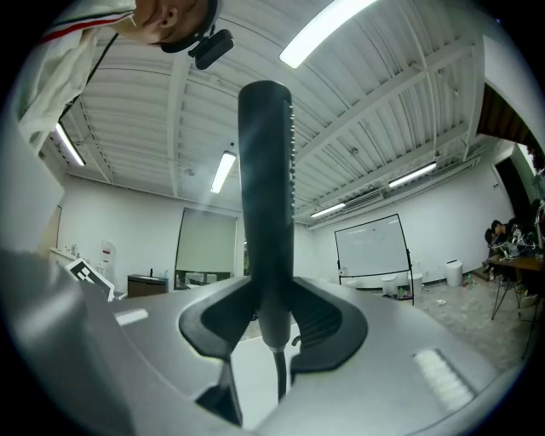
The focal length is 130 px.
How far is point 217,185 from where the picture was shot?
2.128 meters

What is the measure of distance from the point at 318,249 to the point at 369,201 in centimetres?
260.8

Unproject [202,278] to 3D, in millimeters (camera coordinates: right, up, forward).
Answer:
(-1825, -1590, 2755)

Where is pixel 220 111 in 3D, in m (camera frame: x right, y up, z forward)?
(-0.647, 1.242, 1.209)

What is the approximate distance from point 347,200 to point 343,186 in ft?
2.812

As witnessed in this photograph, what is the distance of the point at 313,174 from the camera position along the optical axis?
2.474 m

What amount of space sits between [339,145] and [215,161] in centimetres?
207.6

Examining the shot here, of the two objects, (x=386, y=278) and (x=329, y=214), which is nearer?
(x=386, y=278)

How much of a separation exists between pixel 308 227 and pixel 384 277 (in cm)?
306.4

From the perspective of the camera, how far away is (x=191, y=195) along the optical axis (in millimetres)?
2895

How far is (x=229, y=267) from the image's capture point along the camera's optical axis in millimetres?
3205

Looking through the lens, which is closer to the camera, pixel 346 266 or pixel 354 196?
pixel 346 266

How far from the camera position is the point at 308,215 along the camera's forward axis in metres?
4.638

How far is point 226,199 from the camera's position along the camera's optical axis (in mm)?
3320

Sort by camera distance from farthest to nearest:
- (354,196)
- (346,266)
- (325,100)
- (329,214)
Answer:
(329,214), (354,196), (346,266), (325,100)

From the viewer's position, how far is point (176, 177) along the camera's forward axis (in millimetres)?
2115

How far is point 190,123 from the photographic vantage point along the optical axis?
1.263 metres

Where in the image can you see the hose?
[281,375]
